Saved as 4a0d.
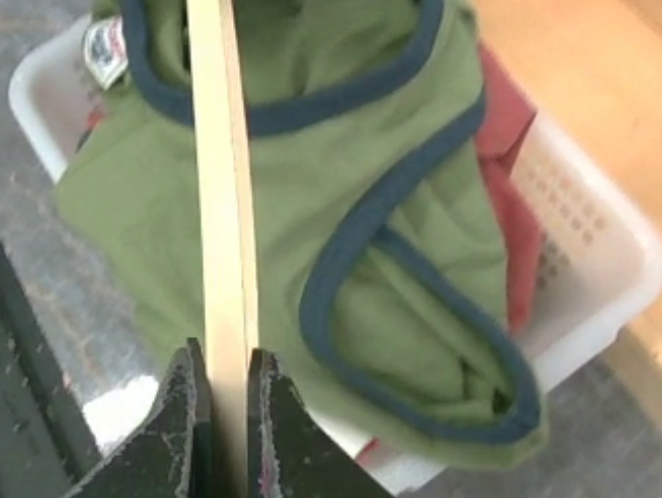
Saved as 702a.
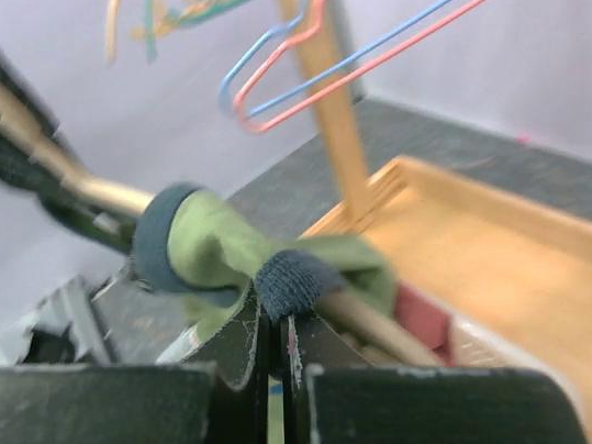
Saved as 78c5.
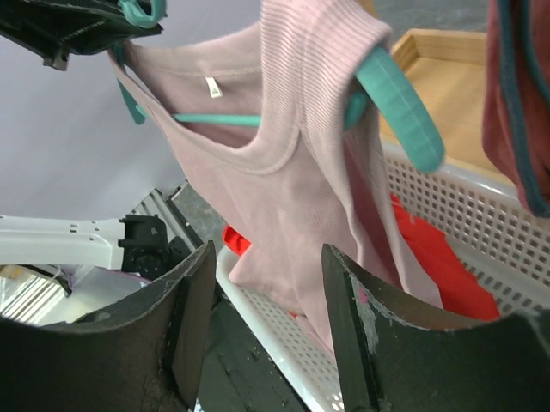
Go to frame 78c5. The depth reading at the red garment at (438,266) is 341 mm.
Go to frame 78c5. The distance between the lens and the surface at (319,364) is 343 mm.
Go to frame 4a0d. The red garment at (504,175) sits 491 mm from the camera.
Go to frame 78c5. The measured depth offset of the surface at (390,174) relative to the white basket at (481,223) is 78 mm.
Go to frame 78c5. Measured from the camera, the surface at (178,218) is 720 mm away.
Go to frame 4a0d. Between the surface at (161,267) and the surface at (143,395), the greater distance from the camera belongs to the surface at (143,395).
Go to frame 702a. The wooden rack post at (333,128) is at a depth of 545 mm.
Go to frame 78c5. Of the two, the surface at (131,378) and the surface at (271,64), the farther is the surface at (271,64).
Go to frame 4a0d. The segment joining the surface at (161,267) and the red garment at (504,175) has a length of 221 mm.
